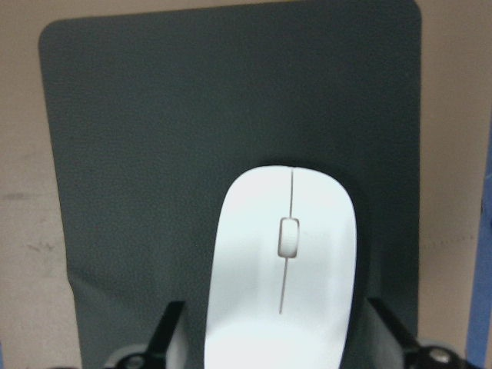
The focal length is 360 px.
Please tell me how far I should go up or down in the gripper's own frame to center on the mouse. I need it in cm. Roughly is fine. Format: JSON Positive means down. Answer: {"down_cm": -2}
